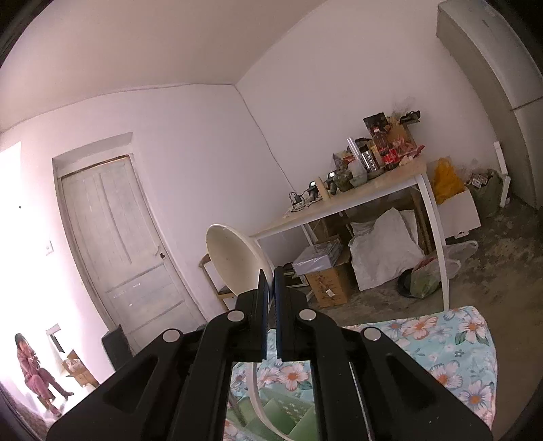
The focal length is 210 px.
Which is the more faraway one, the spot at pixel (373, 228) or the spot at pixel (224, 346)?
The spot at pixel (373, 228)
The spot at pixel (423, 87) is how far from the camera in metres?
1.18 m
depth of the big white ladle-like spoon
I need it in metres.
0.15 m
